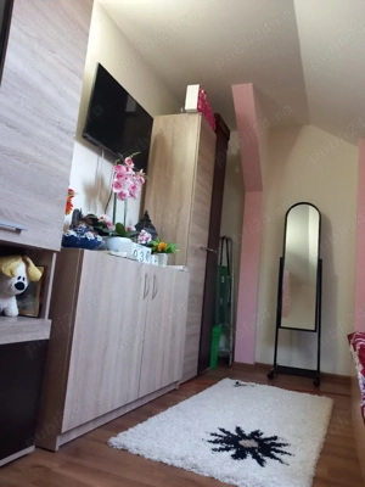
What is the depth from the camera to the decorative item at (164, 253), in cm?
238.0
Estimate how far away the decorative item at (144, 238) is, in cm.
230.9
